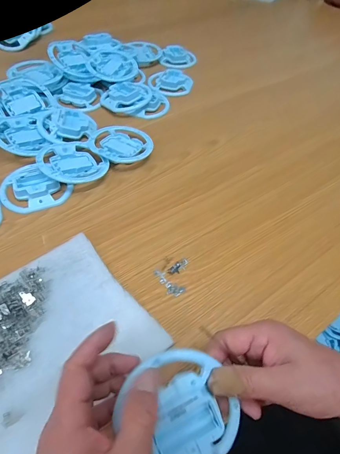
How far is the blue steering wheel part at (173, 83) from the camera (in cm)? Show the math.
Edge pixels: (147, 82), (193, 82)
Real size ≈ 10.1 cm
Size in pixels = 193 - 147 = 46 px
Focal length ≈ 300 px
Depth = focal length * real size / size in pixels = 300 * 10.1 / 46 = 65.9 cm
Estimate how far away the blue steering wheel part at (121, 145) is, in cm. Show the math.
Edge pixels: (88, 144), (153, 144)
Real size ≈ 11.0 cm
Size in pixels = 153 - 88 = 65 px
Depth = focal length * real size / size in pixels = 300 * 11.0 / 65 = 50.8 cm
